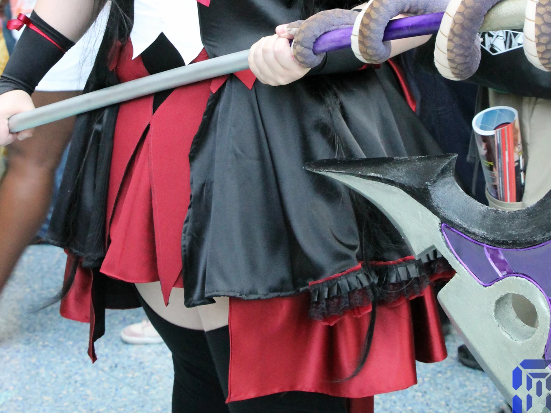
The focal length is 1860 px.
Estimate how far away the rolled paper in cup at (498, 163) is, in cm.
239.5
